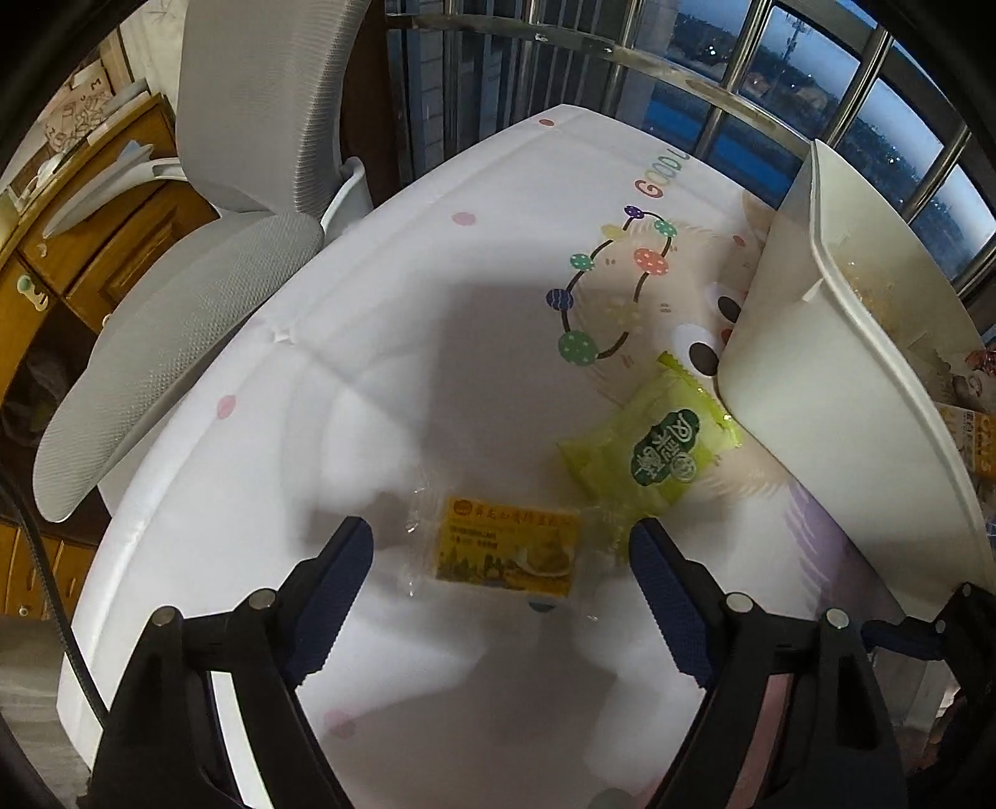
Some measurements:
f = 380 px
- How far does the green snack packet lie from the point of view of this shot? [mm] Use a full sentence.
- Measured from the camera, the green snack packet is 125 mm away.
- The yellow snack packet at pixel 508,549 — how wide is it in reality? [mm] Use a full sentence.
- A gripper closing on the yellow snack packet at pixel 508,549 needs an opening of about 25 mm.
